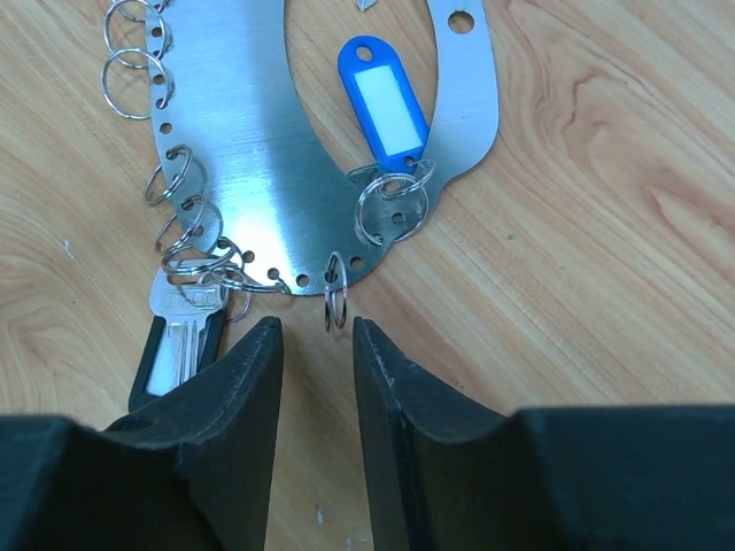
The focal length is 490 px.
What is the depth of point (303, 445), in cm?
14.7
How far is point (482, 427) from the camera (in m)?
0.069
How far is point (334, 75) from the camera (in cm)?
17.2
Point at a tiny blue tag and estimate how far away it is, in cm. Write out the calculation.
Location: (387, 109)
Endpoints: (357, 37), (409, 163)
Span in the image = sqrt((409 - 357)**2 + (163 - 37)**2) = 136 px
Physical span ~ 4.5 cm
Distance from the camera = focal length * physical span / span in the image = 490 * 4.5 / 136 = 16.2 cm
